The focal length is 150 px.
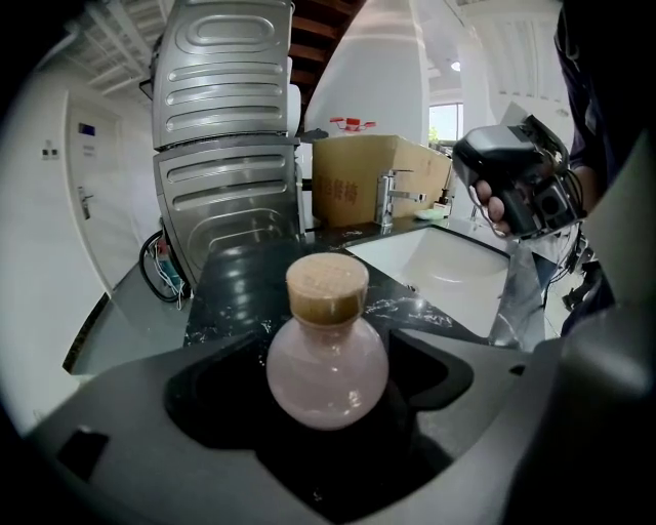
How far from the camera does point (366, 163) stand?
0.494 meters

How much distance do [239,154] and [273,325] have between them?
0.556 metres

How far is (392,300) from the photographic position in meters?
0.185

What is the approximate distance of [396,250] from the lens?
1.498 ft

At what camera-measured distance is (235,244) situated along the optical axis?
54.8 cm

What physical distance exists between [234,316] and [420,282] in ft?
1.648

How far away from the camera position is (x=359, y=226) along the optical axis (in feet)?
1.515

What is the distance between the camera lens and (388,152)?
41.7 centimetres

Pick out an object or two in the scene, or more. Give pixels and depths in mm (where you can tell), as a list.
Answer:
- ribbed sheet-metal panel (220, 124)
- chrome tap (386, 200): 428 mm
- smooth white rectangular basin (451, 261): 423 mm
- brown cardboard box (359, 175): 540 mm

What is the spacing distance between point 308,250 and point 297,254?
0.027 m

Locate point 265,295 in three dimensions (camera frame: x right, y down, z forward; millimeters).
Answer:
(-80, 47, 193)

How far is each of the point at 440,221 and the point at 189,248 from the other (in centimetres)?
98.9

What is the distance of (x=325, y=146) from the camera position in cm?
65.7

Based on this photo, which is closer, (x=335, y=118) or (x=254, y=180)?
(x=254, y=180)

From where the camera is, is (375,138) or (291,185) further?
(291,185)

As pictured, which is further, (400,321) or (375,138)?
(375,138)

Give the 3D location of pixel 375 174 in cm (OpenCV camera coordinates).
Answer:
(16.8, -29.2, 47.8)

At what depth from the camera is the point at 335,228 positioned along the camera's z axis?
443mm
